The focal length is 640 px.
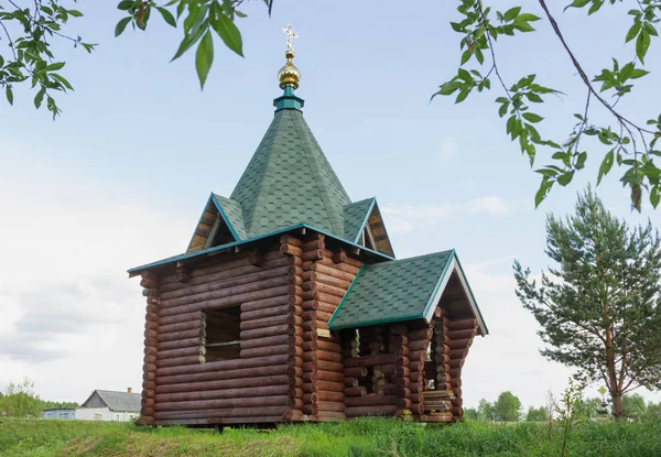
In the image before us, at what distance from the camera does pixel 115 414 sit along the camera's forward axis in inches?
2350

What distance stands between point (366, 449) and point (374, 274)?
6297 millimetres

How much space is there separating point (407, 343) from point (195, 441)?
16.1 feet

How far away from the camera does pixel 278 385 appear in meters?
14.0

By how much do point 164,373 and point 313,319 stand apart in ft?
16.8

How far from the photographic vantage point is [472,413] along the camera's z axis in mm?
17172

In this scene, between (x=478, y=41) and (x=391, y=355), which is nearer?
(x=478, y=41)

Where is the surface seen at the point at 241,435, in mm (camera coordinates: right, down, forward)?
(-1671, 3903, 12000)

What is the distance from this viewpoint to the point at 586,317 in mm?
26172

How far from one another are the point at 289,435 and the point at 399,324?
12.5 ft

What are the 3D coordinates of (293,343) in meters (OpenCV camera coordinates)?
(-0.80, 2.49, 13.81)

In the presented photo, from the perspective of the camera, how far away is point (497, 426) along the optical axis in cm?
1317

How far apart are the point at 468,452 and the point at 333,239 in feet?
20.5

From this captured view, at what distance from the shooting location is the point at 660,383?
27.3 metres

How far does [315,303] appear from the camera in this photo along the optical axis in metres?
14.1

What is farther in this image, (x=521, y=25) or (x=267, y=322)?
(x=267, y=322)

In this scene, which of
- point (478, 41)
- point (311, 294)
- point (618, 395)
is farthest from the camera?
point (618, 395)

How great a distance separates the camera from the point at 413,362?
13.8 m

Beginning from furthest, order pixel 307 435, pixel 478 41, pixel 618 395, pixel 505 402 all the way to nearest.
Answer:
pixel 505 402, pixel 618 395, pixel 307 435, pixel 478 41

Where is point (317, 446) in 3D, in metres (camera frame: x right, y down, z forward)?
(-0.21, 3.62, 10.57)

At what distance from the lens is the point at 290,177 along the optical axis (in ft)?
58.7

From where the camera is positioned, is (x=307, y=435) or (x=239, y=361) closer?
(x=307, y=435)

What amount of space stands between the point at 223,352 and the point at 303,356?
239 inches
